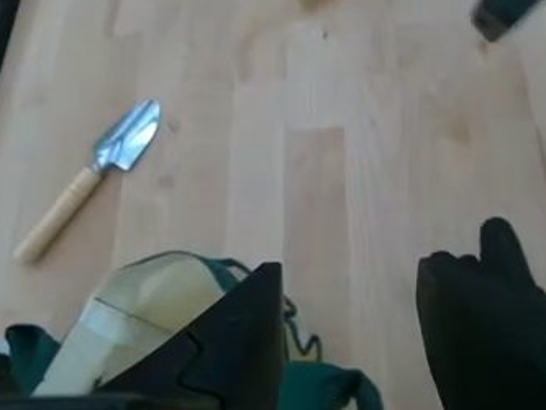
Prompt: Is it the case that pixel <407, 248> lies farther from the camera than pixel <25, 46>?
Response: no

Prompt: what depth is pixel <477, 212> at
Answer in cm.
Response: 36.2

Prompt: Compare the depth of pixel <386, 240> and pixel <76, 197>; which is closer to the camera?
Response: pixel <386, 240>

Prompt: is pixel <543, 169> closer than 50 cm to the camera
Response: yes

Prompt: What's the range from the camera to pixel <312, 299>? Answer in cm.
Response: 37.1

